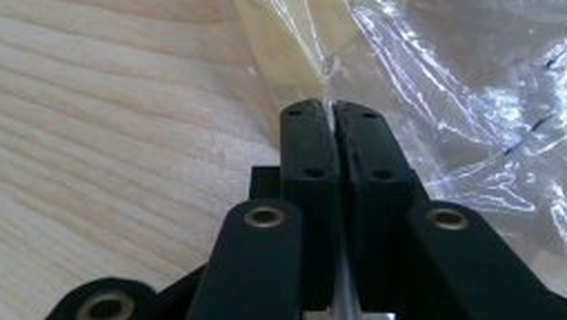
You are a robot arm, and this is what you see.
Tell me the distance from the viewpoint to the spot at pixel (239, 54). About 121 mm
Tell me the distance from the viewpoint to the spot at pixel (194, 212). About 111 mm
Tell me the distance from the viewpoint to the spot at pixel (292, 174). About 80 mm
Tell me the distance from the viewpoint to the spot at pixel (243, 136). About 120 mm
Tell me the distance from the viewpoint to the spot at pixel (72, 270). About 105 mm
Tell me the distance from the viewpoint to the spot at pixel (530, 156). About 100 mm
